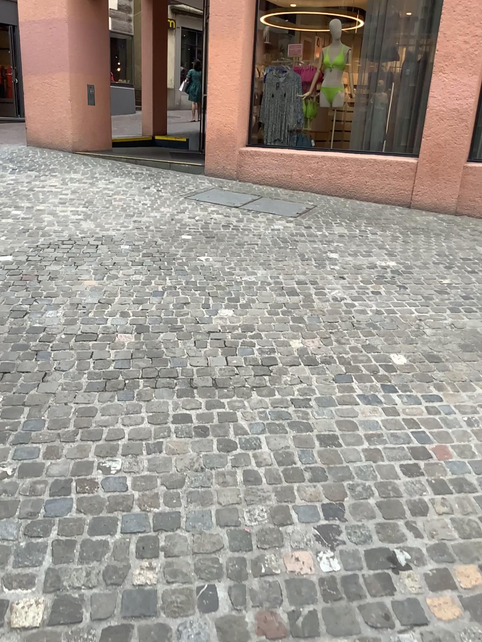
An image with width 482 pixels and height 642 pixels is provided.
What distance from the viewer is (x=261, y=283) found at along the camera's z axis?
3.97 meters

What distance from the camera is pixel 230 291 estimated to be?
12.5 feet

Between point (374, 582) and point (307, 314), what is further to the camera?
point (307, 314)

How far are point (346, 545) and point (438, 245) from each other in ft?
12.0

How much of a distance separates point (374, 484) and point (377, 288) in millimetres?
2060

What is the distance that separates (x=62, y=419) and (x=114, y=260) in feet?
6.72

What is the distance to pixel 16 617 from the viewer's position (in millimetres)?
1582

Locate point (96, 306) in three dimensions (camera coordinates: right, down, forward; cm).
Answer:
(-93, -9, 350)

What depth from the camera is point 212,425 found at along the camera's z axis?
2458 mm

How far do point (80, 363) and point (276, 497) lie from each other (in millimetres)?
1352

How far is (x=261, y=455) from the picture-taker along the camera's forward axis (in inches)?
89.3

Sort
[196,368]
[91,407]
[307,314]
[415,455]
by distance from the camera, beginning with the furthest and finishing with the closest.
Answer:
[307,314], [196,368], [91,407], [415,455]

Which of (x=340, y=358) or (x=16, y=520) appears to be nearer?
(x=16, y=520)

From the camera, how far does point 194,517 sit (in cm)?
195

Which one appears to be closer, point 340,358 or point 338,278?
point 340,358

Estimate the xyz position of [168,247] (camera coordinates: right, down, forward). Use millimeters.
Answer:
(-611, -618, 4597)

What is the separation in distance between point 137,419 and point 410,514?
3.95 feet

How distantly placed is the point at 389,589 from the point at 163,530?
2.49 feet

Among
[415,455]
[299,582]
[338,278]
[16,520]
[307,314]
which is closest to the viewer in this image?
[299,582]

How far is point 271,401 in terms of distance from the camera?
8.67 feet

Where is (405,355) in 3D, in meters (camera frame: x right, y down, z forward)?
(0.92, 0.19, 3.09)

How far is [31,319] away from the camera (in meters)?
3.30

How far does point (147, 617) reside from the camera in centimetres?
160
